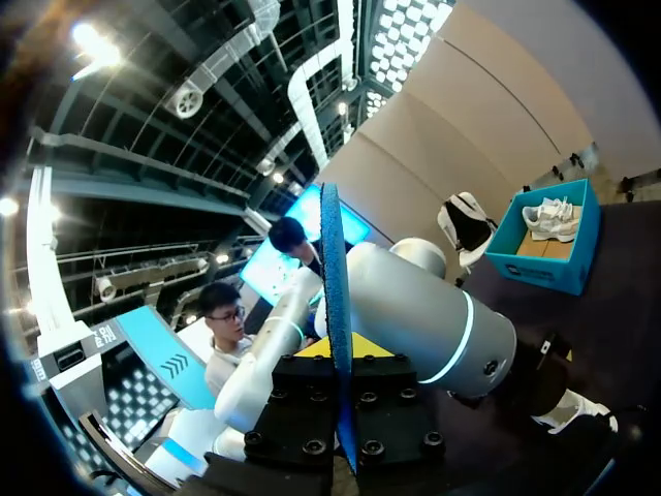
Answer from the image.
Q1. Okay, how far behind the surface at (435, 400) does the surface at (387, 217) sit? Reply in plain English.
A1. Something like 1.43 m.

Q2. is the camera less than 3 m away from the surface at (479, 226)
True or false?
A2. True.

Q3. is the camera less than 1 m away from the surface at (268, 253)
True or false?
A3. False.

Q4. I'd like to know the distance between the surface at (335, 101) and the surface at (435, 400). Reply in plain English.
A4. That's roughly 7.91 m.

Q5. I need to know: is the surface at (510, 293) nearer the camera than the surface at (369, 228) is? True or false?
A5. True.

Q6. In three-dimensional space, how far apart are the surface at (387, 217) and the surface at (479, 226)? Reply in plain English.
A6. Best guess: 0.84 m.

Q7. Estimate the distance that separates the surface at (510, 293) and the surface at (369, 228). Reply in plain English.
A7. Approximately 1.38 m.

